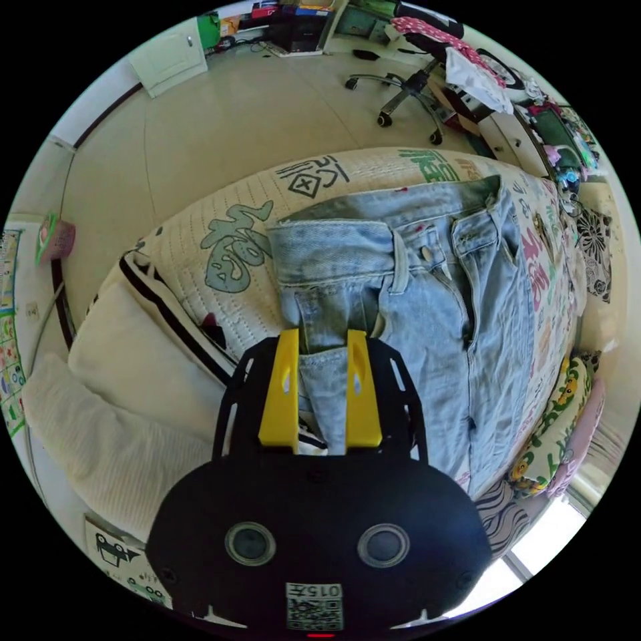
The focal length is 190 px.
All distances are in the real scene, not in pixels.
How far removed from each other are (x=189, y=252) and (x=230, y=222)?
1.62 inches

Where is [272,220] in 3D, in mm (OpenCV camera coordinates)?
(-39, -83, 129)

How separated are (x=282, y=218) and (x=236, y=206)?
0.130 ft

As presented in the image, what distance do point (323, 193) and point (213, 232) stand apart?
95 millimetres

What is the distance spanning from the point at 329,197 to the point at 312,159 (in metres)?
0.044

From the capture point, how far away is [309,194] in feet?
0.436

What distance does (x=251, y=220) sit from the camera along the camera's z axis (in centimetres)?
12.6

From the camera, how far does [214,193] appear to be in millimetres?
115

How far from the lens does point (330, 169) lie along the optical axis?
0.434 ft

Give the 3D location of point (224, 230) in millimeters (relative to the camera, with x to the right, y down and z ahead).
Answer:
(-76, -74, 122)

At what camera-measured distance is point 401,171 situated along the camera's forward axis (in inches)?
5.69

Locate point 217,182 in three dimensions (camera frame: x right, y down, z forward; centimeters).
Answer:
(-8.8, -12.0, 11.3)

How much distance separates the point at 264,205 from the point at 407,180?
14.6cm

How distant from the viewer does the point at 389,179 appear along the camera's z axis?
14.3 centimetres

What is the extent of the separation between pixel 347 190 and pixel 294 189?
0.046 meters

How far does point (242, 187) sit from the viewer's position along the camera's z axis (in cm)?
12.0

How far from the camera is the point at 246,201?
0.403 ft

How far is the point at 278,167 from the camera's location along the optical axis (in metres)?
0.123
